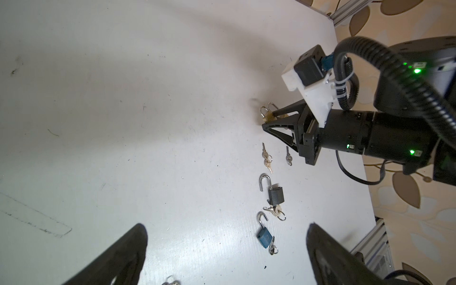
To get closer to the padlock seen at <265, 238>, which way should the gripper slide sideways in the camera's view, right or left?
right

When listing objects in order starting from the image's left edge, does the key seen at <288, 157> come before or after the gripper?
after

